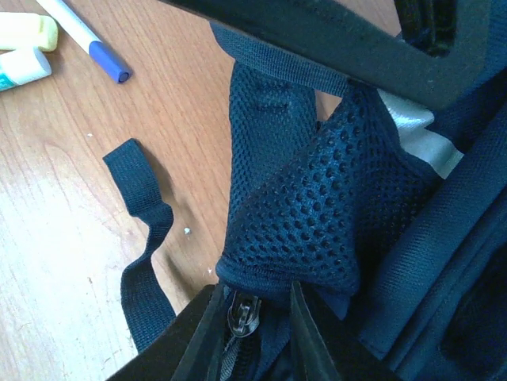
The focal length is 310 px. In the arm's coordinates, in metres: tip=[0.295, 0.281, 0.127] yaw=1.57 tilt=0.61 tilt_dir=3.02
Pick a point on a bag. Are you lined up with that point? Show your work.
Bag: pixel (351, 220)
Where the gripper would land if it went straight down: (257, 300)
Gap right in the image ≈ 0.026 m
Gap up in the image ≈ 0.024 m
Image right, in the arm's axes = (cos(yaw), sin(yaw)) = (cos(1.57), sin(1.57)) = (0.001, 1.000)
Image up, in the arm's axes = (-sin(yaw), cos(yaw)) = (-1.000, 0.001)
Move = gap right * image right + gap up * image up = 0.026 * (0.001, 1.000) + 0.024 * (-1.000, 0.001) = (-0.024, 0.026) m
Goal = tip + move = (0.295, 0.281) + (-0.024, 0.026) = (0.271, 0.307) m
Length of the move = sqrt((-0.024)^2 + 0.026^2) = 0.035 m
Lined up (within 0.02 m)? 0.035 >= 0.02, so no
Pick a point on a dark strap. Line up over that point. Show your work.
Dark strap: pixel (148, 311)
Where the gripper would land if it went straight down: (257, 300)
Gap right in the image ≈ -0.052 m
Gap up in the image ≈ -0.020 m
Image right, in the arm's axes = (cos(yaw), sin(yaw)) = (cos(1.57), sin(1.57)) = (0.001, 1.000)
Image up, in the arm's axes = (-sin(yaw), cos(yaw)) = (-1.000, 0.001)
Move = gap right * image right + gap up * image up = -0.052 * (0.001, 1.000) + (-0.020) * (-1.000, 0.001) = (0.020, -0.052) m
Goal = tip + move = (0.295, 0.281) + (0.020, -0.052) = (0.315, 0.229) m
Length of the move = sqrt(0.020^2 + (-0.052)^2) = 0.056 m
Lined up already (within 0.02 m)? 0.056 >= 0.02, so no
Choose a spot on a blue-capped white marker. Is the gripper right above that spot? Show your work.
Blue-capped white marker: pixel (113, 61)
Where the gripper would land if it went straight down: (257, 300)
Gap right in the image ≈ -0.092 m
Gap up in the image ≈ 0.137 m
Image right, in the arm's axes = (cos(yaw), sin(yaw)) = (cos(1.57), sin(1.57)) = (0.001, 1.000)
Image up, in the arm's axes = (-sin(yaw), cos(yaw)) = (-1.000, 0.001)
Move = gap right * image right + gap up * image up = -0.092 * (0.001, 1.000) + 0.137 * (-1.000, 0.001) = (-0.137, -0.092) m
Goal = tip + move = (0.295, 0.281) + (-0.137, -0.092) = (0.158, 0.189) m
Length of the move = sqrt((-0.137)^2 + (-0.092)^2) = 0.165 m
Lined up (within 0.02 m)? 0.165 >= 0.02, so no
